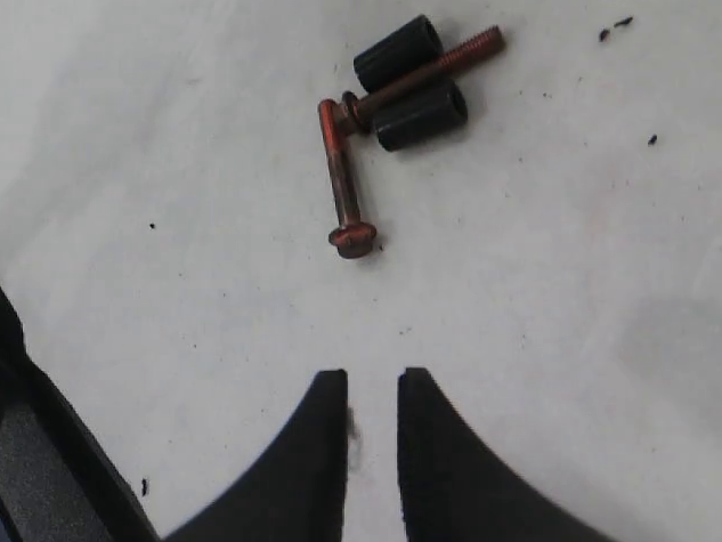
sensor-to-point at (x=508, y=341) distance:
197 mm.
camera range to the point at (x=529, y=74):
197 mm.
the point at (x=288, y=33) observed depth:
266 mm.
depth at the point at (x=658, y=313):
172 mm.
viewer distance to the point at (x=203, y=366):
277 mm.
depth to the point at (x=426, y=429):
94 mm.
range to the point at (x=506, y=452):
195 mm.
